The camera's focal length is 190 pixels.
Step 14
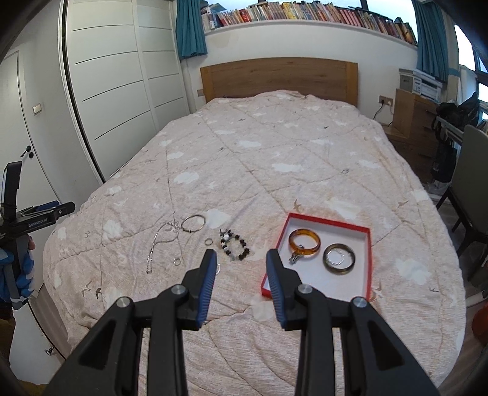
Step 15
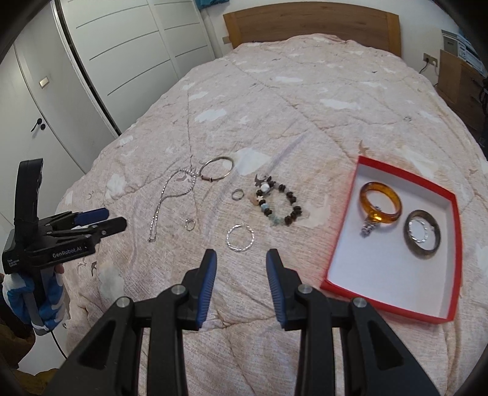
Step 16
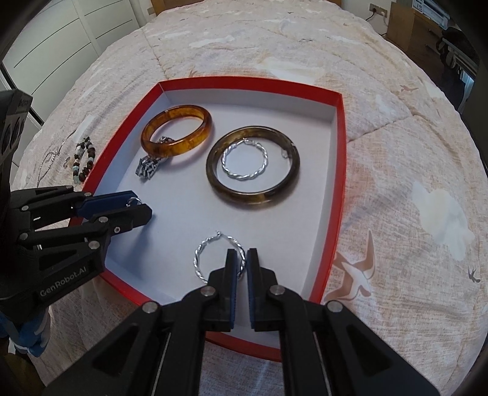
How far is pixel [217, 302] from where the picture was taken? Around 7 cm.
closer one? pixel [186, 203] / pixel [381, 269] Pixel [381, 269].
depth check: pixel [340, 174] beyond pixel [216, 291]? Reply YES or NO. YES.
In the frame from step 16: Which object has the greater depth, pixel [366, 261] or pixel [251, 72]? Pixel [251, 72].
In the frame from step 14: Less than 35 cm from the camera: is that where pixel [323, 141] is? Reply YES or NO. NO.
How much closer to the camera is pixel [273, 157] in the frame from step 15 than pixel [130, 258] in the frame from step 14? 10 cm.
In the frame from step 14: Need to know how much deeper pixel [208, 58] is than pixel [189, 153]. Around 67 cm.
